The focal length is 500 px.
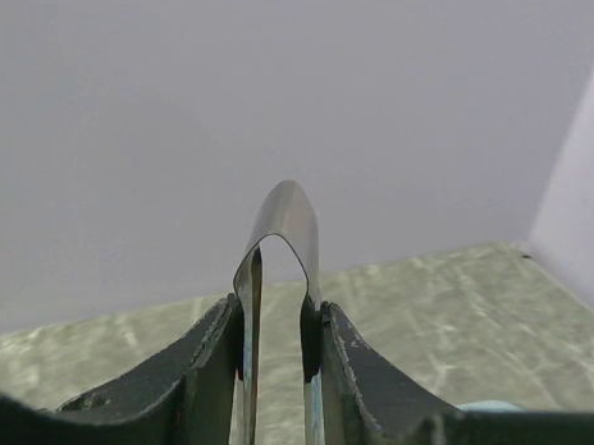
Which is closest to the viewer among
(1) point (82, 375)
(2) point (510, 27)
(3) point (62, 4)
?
(3) point (62, 4)

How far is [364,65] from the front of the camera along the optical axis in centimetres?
54.1

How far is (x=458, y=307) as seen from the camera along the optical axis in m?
0.626

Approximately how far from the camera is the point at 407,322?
595 mm

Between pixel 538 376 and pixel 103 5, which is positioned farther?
pixel 538 376

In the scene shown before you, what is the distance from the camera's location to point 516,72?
2.025ft

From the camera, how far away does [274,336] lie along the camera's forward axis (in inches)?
22.02

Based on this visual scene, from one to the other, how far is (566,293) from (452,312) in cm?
18.2

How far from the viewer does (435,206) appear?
68.5 centimetres

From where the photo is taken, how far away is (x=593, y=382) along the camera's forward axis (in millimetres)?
534

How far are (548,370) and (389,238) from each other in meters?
0.252

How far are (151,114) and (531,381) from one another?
0.483 m

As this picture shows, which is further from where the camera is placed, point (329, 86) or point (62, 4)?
point (329, 86)

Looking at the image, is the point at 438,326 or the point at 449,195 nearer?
the point at 438,326

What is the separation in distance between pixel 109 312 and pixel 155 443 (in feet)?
1.827

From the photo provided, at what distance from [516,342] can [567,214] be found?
0.810 ft

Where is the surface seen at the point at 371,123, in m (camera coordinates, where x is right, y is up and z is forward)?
(0.086, 0.113, 0.581)

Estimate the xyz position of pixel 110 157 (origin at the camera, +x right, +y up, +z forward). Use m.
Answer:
(-0.181, 0.062, 0.492)

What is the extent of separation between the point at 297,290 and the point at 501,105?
0.348m

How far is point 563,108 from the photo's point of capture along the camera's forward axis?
678mm

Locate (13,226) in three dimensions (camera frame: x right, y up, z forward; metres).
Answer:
(-0.277, -0.005, 0.490)

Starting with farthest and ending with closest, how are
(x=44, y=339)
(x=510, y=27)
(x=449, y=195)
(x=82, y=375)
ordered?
(x=449, y=195) → (x=510, y=27) → (x=44, y=339) → (x=82, y=375)

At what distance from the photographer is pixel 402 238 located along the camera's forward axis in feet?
2.271
